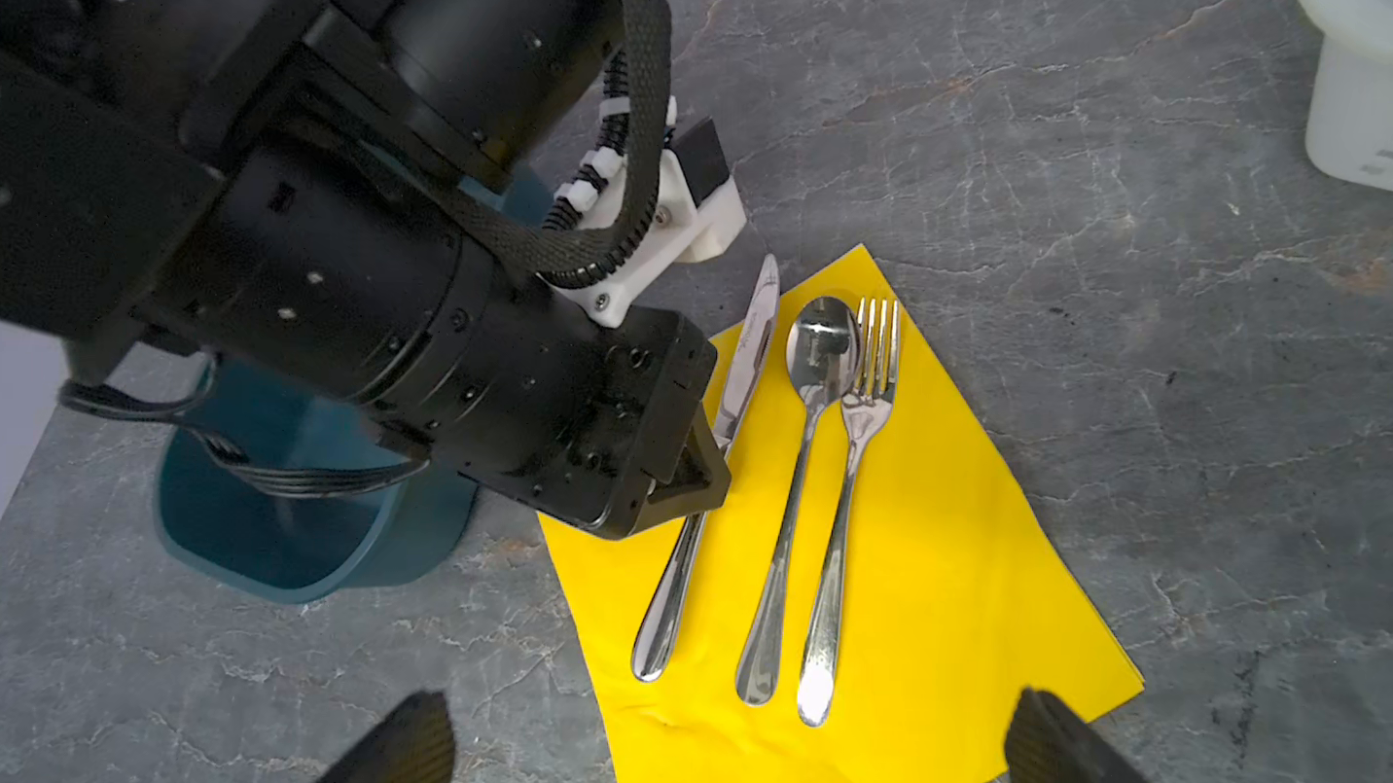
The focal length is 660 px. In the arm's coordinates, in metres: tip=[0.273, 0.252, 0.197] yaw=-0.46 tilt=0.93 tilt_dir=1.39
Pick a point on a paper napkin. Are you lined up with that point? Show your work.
Paper napkin: at (895, 651)
Where the gripper would land if it went straight down: (885, 682)
Gap right in the image ~ 0.005 m
Gap up in the image ~ 0.010 m
Image right, in the arm's axes = (cos(yaw), sin(yaw)) = (cos(-0.46), sin(-0.46)) = (0.896, -0.444)
Image up, in the arm's axes = (-sin(yaw), cos(yaw)) = (0.444, 0.896)
Move = gap right * image right + gap up * image up = 0.005 * (0.896, -0.444) + 0.010 * (0.444, 0.896) = (0.009, 0.007) m
Goal = tip + move = (0.273, 0.252) + (0.009, 0.007) = (0.282, 0.259) m
Distance to move = sqrt(0.009**2 + 0.007**2) = 0.011 m
Lined up (within 0.02 m)? 0.011 < 0.02, so yes
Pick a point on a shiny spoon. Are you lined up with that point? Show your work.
Shiny spoon: at (819, 344)
Where the gripper would land if it went straight down: (885, 682)
Gap right in the image ~ -0.013 m
Gap up in the image ~ 0.128 m
Image right, in the arm's axes = (cos(yaw), sin(yaw)) = (cos(-0.46), sin(-0.46)) = (0.896, -0.444)
Image up, in the arm's axes = (-sin(yaw), cos(yaw)) = (0.444, 0.896)
Move = gap right * image right + gap up * image up = -0.013 * (0.896, -0.444) + 0.128 * (0.444, 0.896) = (0.045, 0.120) m
Goal = tip + move = (0.273, 0.252) + (0.045, 0.120) = (0.318, 0.372) m
Distance to move = sqrt(0.045**2 + 0.120**2) = 0.128 m
Lined up (within 0.02 m)? 0.128 >= 0.02, so no
